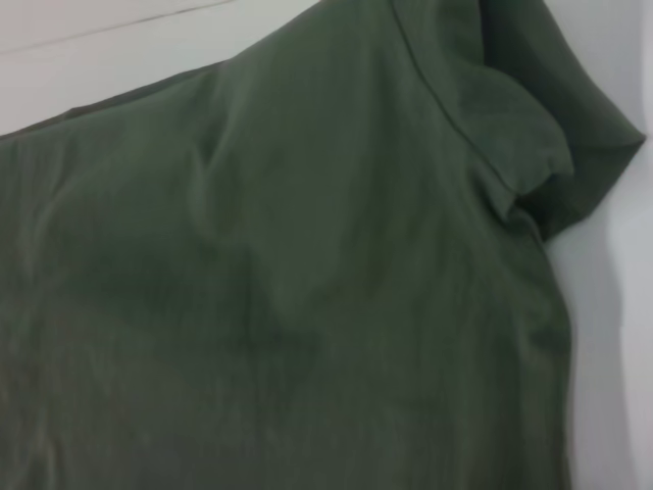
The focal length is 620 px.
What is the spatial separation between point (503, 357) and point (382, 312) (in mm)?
48

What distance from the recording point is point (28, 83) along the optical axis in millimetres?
417

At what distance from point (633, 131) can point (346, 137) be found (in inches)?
4.14

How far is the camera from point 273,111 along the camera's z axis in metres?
0.250

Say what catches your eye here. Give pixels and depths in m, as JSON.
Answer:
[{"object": "sleeve", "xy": [531, 123], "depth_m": 0.204}, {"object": "table", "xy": [612, 356], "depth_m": 0.214}]

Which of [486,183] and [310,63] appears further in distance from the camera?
[310,63]

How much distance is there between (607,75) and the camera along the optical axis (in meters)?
0.249

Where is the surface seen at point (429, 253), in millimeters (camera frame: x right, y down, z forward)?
(36, 2, 228)

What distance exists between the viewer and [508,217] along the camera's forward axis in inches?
8.11

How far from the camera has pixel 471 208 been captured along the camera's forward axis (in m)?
0.207

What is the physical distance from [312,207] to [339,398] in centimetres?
7.6

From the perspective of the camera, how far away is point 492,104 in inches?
8.03

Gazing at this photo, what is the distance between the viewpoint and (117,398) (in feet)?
0.944

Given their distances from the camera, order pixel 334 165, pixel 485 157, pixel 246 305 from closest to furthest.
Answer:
pixel 485 157 < pixel 334 165 < pixel 246 305

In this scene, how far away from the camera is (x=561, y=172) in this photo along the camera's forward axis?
8.20 inches

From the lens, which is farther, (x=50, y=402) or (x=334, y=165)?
(x=50, y=402)

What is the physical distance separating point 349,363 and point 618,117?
0.136 metres

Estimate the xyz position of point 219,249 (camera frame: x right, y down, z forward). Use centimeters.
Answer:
(-5.1, 0.1, 28.1)
